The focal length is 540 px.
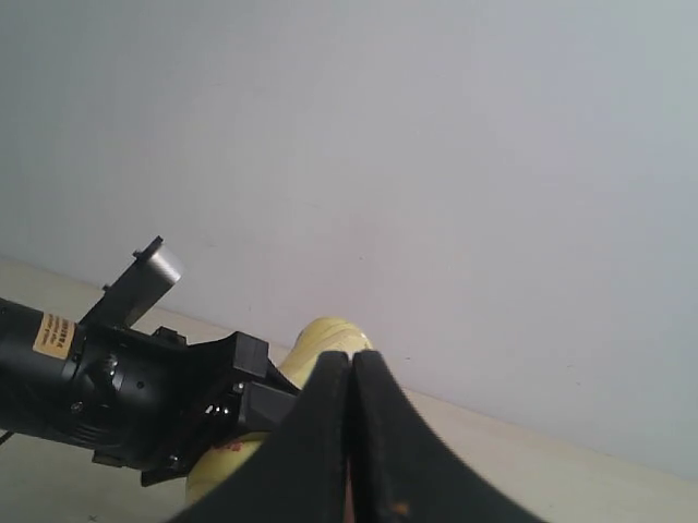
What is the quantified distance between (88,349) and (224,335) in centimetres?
54.6

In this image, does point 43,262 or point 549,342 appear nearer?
point 549,342

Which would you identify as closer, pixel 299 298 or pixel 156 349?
pixel 156 349

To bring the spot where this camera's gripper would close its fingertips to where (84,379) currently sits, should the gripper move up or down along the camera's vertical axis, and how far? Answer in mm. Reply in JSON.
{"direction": "down", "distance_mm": 35}

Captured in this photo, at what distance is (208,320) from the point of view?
841 mm

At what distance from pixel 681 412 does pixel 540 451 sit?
17.2 centimetres

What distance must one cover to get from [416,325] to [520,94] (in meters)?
0.324

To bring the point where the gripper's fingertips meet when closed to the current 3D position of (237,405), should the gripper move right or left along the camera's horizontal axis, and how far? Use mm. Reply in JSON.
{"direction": "left", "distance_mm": 58}

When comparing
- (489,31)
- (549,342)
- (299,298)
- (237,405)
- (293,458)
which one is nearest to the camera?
(293,458)

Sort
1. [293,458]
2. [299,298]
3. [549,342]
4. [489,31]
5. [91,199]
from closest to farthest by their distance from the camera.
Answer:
[293,458] < [489,31] < [549,342] < [299,298] < [91,199]

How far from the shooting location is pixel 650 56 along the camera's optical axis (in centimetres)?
58.1

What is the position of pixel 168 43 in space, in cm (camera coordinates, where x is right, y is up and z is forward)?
(-25.0, 27.7, 75.7)

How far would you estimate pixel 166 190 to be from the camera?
813 millimetres

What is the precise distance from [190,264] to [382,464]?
79.5 cm

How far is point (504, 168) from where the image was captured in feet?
2.143

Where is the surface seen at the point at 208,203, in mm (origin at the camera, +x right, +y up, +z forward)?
(-204, 56, 795)

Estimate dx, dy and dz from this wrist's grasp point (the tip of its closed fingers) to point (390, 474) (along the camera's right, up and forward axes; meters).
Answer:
(0.004, 0.003, -0.049)

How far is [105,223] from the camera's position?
2.834 ft

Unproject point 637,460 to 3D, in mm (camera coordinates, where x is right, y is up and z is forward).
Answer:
(364, -276, 681)

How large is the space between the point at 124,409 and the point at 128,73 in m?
0.645

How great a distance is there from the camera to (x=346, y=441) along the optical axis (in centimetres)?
9.7

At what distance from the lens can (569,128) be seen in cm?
62.1

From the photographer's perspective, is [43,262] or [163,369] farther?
[43,262]

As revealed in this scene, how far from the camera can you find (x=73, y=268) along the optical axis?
905mm

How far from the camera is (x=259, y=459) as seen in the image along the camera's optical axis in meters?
0.075

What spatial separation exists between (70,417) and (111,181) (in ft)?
2.118

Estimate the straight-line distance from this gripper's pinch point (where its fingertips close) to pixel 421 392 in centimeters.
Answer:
66.6
